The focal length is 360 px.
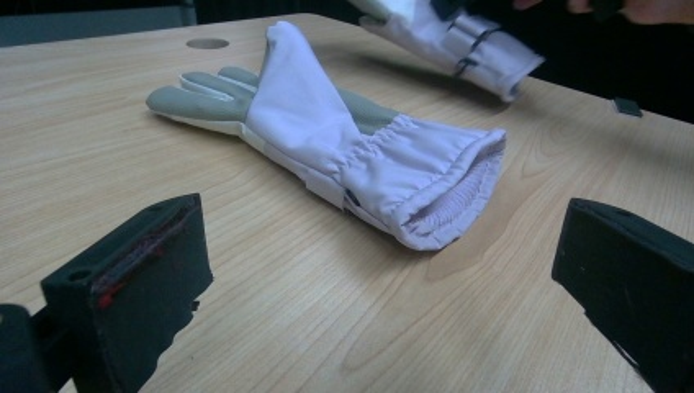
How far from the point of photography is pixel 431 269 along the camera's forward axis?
6.74 inches

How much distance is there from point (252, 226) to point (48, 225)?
0.098 metres

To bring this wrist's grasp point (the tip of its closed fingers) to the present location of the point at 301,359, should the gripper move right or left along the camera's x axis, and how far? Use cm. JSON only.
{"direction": "left", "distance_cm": 2.6}

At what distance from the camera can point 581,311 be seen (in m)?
0.158

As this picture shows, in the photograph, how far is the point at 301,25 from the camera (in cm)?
55.2

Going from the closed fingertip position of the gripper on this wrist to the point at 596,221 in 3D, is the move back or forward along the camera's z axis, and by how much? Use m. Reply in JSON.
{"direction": "back", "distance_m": 0.036}

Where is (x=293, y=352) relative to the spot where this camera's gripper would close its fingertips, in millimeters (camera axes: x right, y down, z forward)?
(-29, 51, 18)

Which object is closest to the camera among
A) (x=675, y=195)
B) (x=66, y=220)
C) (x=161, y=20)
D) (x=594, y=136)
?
(x=66, y=220)

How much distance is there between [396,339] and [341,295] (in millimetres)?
30

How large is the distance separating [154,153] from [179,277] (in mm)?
184

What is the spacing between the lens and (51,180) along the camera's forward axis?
0.651 feet

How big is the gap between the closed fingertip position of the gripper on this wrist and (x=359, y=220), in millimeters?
83

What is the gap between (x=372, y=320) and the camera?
14.6cm

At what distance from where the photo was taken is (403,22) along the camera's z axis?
0.344 meters

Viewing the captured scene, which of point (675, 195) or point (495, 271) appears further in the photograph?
point (675, 195)

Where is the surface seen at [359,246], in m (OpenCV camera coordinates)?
(0.006, 0.025, 0.180)

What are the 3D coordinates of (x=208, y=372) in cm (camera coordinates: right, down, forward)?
(-4.8, 6.1, 12.3)

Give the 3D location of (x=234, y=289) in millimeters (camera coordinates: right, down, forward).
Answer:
(-48, 39, 152)

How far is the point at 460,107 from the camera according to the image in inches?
13.32

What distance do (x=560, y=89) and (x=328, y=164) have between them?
351 mm

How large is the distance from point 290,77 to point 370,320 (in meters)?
0.158

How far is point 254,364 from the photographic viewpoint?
0.127 meters

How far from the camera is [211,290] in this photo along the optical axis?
0.150m

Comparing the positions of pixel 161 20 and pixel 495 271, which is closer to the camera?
pixel 495 271

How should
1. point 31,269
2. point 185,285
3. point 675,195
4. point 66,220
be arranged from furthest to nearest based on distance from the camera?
point 675,195 > point 66,220 > point 31,269 > point 185,285

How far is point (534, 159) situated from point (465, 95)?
12.2 centimetres
